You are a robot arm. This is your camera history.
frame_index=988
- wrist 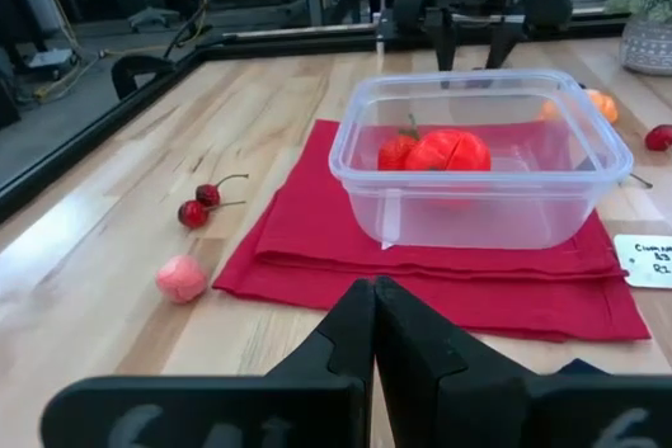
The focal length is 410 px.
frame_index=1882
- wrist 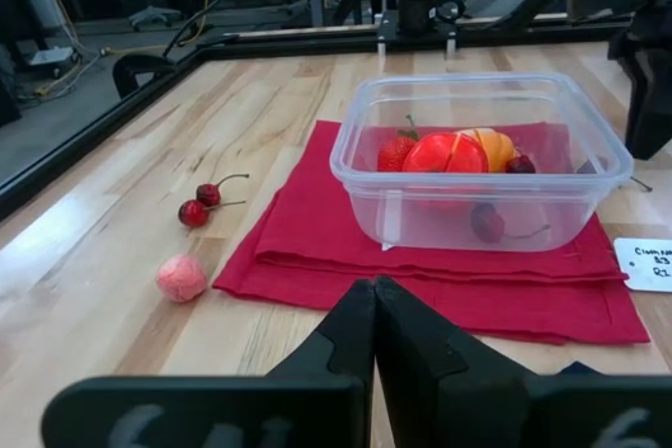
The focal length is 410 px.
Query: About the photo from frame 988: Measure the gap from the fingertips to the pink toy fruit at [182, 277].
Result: About 190 millimeters.
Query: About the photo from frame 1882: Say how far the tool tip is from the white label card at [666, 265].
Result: The white label card at [666, 265] is 250 millimeters away.
